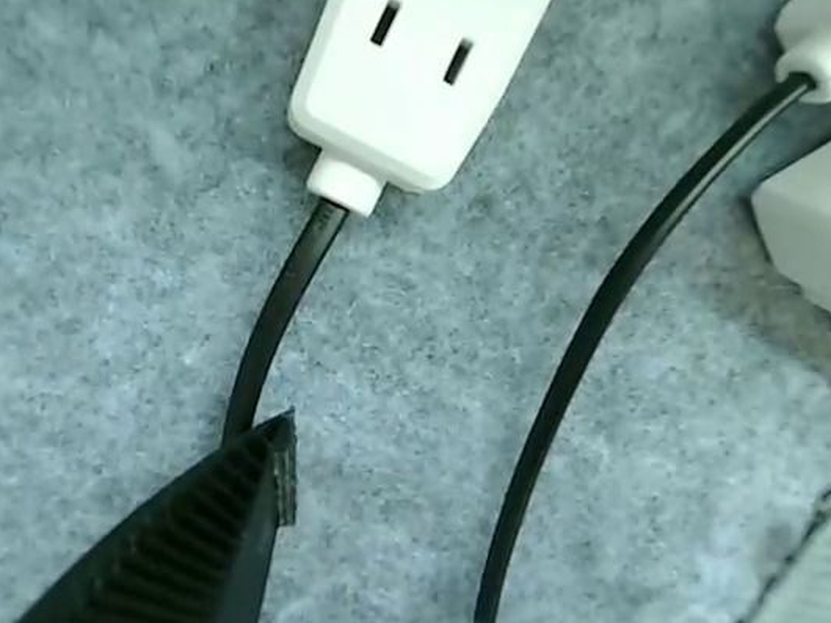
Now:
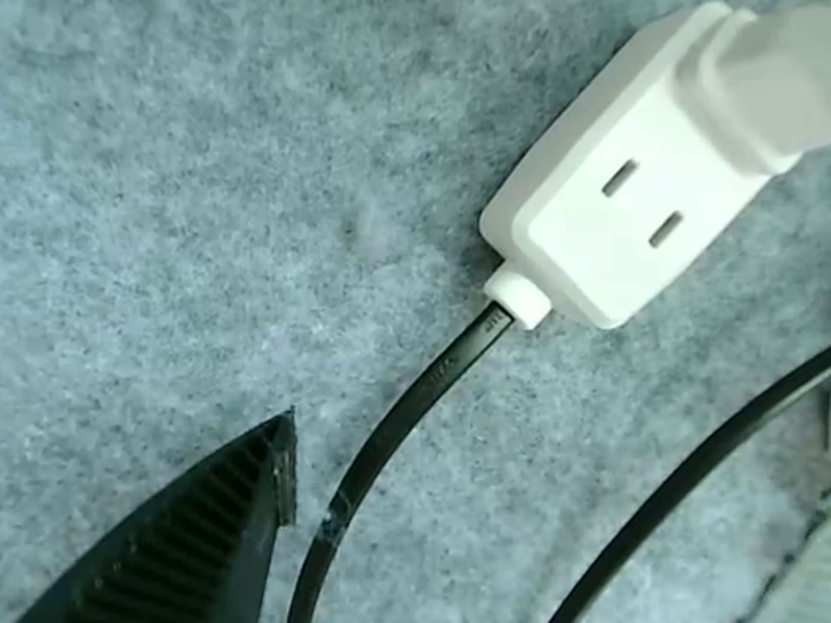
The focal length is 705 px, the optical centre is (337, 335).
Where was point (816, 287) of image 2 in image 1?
[697, 87]
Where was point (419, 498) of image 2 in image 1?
[323, 424]
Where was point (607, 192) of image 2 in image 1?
[378, 41]
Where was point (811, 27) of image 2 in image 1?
out of view
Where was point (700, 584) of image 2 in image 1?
[668, 444]
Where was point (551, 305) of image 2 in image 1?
[378, 183]
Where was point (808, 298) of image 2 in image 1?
[692, 102]
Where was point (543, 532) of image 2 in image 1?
[469, 428]
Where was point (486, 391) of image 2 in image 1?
[358, 294]
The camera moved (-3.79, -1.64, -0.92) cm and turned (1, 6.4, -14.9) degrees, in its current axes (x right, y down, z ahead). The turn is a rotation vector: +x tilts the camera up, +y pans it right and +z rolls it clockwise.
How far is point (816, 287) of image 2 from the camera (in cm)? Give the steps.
Match in image 1: (697, 87)
Lens distortion: small
Without the rotation = (697, 87) rotated by (-1, -6.4, 14.9) degrees = (648, 198)
Parallax in x = 648 - 816 = -168 px
Pixels from centre = 648 - 337 = 311 px
Depth = (focal length × move right - pixels from centre × move ahead) / parallax = (705 × (-3.79) - 311 × (-0.92)) / (-168) = (-2671.95 - (-286.12)) / (-168) = -2385.83 / (-168) = 14.2 cm
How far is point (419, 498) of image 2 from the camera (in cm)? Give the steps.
Match in image 1: (323, 424)
Lens distortion: small
Without the rotation = (323, 424) rotated by (-1, -6.4, 14.9) degrees = (220, 420)
Parallax in x = 220 - 419 = -199 px
Pixels from centre = 220 - 337 = -117 px
Depth = (focal length × move right - pixels from centre × move ahead) / parallax = (705 × (-3.79) - (-117) × (-0.92)) / (-199) = (-2671.95 - 107.64) / (-199) = -2779.59 / (-199) = 14.0 cm
